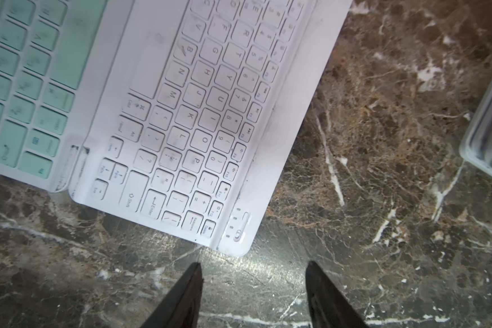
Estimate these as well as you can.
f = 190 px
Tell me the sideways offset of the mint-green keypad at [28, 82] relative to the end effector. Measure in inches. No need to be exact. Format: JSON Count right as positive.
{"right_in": -6}
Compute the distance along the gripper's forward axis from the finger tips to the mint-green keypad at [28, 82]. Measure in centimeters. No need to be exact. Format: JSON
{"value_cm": 8}
